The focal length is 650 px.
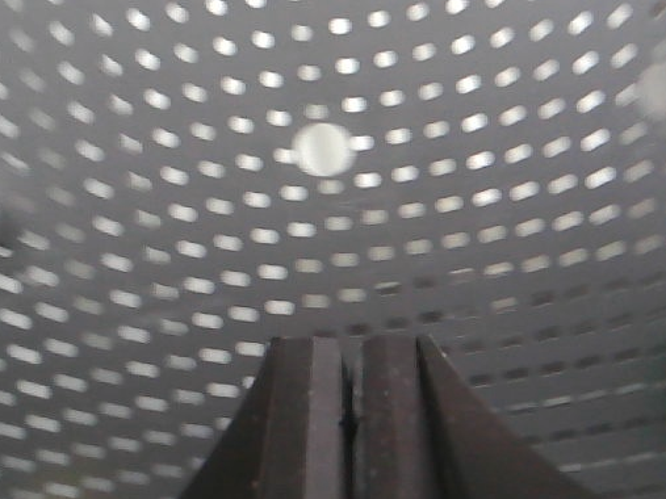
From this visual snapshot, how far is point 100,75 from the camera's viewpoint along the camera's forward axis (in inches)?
10.54

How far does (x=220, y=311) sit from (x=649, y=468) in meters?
0.204

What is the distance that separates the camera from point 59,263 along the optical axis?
290mm

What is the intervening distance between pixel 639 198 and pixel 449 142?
8.3 centimetres

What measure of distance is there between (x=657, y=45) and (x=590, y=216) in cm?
7.3

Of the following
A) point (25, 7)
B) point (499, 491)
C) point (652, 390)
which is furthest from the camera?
point (652, 390)

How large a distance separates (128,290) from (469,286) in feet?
0.491

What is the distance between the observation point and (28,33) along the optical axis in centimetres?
26.4

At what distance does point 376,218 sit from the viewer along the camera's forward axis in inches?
10.94

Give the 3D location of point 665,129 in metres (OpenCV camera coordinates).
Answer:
(0.136, -0.049, 0.261)

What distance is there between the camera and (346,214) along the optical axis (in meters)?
0.278

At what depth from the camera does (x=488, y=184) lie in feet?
0.892

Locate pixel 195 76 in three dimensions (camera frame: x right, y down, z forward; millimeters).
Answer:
(-57, -71, 266)

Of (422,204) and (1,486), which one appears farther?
(1,486)

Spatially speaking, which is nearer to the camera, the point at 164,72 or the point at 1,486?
the point at 164,72

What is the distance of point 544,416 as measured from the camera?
0.293 m

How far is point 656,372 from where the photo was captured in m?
0.286

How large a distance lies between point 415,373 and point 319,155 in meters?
0.184

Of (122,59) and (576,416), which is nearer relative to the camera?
(122,59)

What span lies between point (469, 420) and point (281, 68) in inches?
8.19

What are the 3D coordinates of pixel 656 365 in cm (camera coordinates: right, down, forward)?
(14.1, 5.1, 28.5)

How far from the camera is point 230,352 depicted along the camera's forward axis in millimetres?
293

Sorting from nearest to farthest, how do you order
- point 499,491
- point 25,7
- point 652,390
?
1. point 499,491
2. point 25,7
3. point 652,390
